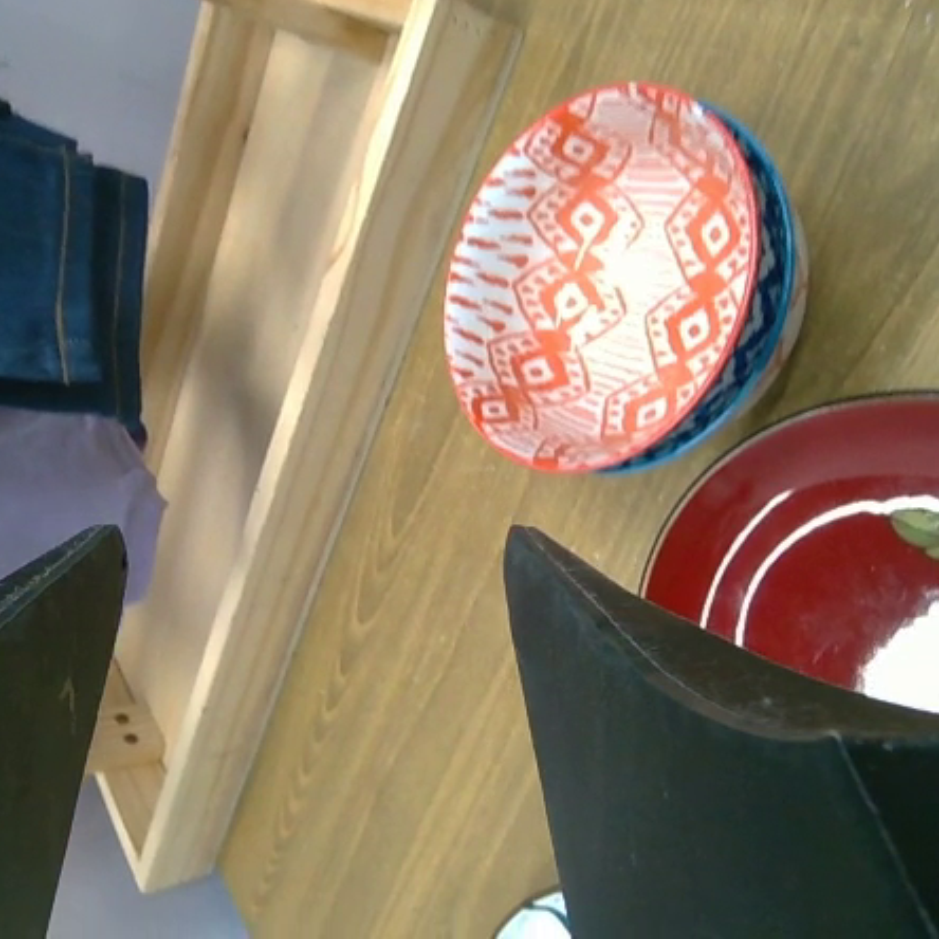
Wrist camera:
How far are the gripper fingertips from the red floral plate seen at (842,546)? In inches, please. The gap is 6.9 inches.
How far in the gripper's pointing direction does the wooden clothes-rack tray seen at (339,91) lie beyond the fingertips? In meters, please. Something like 0.375 meters.
